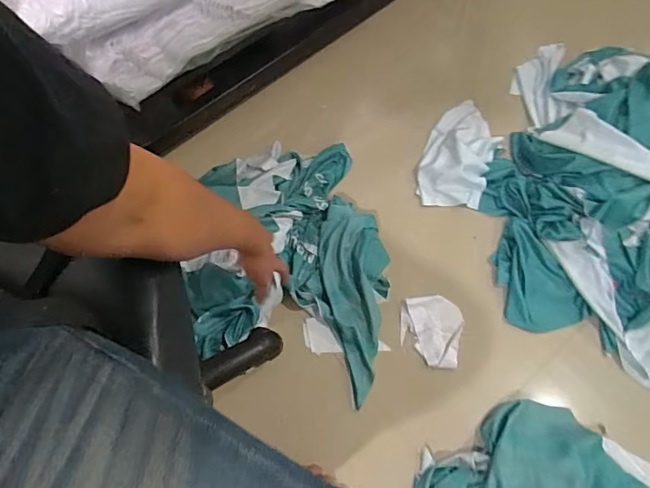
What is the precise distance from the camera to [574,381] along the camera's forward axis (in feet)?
2.72

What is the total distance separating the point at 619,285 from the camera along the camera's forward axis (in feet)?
2.79

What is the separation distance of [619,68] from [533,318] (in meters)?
0.59

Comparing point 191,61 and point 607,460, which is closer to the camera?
point 607,460

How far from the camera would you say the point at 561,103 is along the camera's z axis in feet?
3.31

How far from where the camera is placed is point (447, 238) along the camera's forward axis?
37.18 inches

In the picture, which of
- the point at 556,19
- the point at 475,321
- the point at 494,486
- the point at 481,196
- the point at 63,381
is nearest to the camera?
the point at 63,381

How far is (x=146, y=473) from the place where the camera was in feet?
0.97

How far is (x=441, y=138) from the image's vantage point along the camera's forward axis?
1.02 m

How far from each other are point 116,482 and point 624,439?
830 millimetres

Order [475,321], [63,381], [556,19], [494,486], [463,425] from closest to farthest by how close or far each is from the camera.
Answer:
[63,381] < [494,486] < [463,425] < [475,321] < [556,19]

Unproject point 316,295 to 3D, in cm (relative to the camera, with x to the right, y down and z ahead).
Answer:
(-1.5, 9.6, 88.7)

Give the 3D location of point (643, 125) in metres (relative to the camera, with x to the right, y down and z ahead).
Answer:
(0.579, -0.215, 0.860)

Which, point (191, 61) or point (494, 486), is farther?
point (191, 61)

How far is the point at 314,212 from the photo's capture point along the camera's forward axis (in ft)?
3.10

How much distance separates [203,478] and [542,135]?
0.90 meters

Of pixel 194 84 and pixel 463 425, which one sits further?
pixel 194 84

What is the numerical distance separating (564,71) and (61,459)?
117.2cm

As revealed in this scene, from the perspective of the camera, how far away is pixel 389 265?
913mm

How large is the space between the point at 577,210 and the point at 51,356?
0.88 m

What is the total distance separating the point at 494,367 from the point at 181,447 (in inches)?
25.93

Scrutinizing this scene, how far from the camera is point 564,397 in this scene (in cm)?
81.8

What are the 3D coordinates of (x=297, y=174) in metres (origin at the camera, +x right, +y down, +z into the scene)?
(-0.057, -0.144, 0.988)
